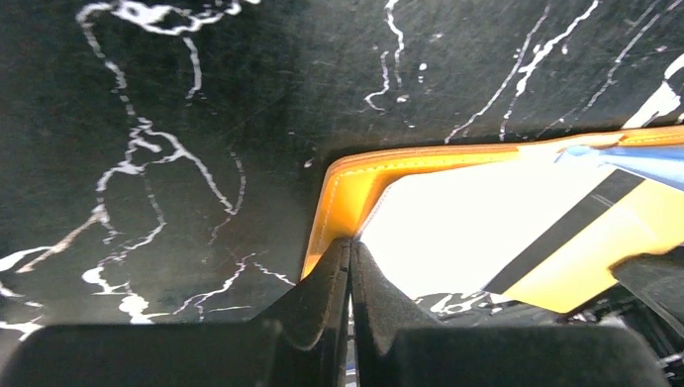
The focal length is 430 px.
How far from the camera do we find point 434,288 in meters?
0.197

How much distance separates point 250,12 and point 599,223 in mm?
150

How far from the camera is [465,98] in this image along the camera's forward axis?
4.18 inches

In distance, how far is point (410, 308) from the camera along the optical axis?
86 millimetres

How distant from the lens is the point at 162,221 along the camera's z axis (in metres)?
0.114

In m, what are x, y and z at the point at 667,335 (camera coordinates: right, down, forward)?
(0.315, 0.137, 0.398)

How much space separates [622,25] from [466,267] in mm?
112

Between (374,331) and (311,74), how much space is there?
0.051 m

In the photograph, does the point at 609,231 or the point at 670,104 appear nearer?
the point at 670,104

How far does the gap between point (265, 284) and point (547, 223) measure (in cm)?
11.1

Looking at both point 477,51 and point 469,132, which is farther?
point 469,132

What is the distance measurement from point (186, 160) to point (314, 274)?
0.134ft

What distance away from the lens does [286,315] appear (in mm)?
82

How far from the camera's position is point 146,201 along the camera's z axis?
106 mm

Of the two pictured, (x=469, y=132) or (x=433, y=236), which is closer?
(x=469, y=132)

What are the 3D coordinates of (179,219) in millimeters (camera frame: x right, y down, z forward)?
(-43, 7, 115)

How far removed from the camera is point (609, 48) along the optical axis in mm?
105

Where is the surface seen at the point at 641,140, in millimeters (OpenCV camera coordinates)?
(104, -18, 144)

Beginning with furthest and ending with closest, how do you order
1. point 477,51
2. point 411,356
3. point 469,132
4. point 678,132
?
point 678,132 → point 469,132 → point 477,51 → point 411,356

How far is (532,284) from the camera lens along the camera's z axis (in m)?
0.201

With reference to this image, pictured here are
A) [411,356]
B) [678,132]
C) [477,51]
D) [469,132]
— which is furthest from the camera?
[678,132]

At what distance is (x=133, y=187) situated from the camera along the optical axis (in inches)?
3.95

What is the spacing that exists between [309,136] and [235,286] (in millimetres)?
81
